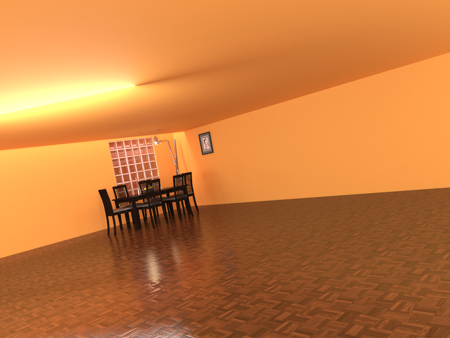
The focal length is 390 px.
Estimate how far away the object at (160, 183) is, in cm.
745.2
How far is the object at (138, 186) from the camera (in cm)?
701.4
